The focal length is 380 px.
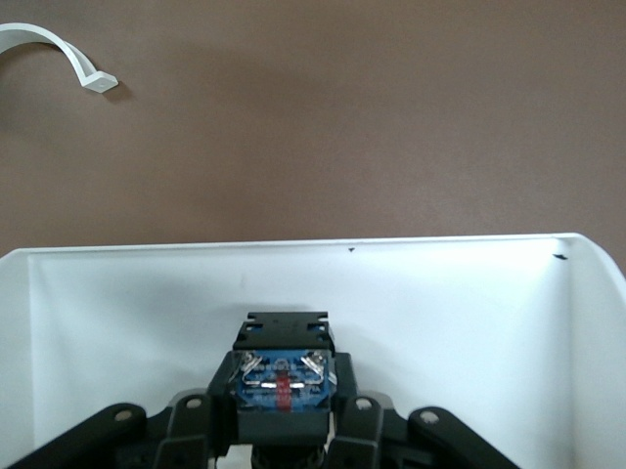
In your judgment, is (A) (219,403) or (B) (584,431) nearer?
(A) (219,403)

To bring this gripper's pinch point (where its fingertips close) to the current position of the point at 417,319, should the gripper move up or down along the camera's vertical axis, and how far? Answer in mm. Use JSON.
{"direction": "up", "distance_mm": 20}

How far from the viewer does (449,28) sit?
36.7cm

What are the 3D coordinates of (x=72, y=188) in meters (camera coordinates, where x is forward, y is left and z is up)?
(0.403, 0.260, 0.052)

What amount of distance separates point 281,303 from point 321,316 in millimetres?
26

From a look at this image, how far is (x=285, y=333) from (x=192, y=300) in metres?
0.065

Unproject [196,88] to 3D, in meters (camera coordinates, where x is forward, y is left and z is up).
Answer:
(0.389, 0.123, 0.153)

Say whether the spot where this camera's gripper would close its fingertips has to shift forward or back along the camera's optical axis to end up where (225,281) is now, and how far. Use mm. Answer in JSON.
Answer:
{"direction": "forward", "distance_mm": 20}

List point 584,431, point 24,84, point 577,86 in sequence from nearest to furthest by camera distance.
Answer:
point 584,431
point 577,86
point 24,84

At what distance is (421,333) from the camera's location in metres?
0.183

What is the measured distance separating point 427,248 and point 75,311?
0.604 feet

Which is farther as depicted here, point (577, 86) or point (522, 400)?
point (577, 86)

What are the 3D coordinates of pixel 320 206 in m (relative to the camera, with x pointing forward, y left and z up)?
(0.381, -0.005, 0.030)

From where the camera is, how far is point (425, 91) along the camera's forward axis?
370 millimetres

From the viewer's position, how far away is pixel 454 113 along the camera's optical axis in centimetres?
36.9

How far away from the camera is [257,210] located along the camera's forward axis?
38.6 cm

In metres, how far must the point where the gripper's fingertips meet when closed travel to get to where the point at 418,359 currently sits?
0.065

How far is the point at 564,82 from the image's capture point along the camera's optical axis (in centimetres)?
36.0

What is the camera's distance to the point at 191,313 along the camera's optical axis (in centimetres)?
18.8

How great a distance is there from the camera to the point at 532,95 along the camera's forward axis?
1.189 ft

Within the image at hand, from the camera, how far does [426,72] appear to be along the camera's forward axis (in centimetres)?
37.0

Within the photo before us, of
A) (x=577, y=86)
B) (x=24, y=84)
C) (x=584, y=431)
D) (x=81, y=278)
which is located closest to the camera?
(x=584, y=431)

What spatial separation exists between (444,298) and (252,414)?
4.04 inches

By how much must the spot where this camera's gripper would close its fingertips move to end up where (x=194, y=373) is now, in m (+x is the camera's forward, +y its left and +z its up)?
(0.027, 0.051, -0.010)

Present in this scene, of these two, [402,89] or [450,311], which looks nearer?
[450,311]

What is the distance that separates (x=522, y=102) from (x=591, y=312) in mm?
275

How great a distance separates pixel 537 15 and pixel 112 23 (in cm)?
42.8
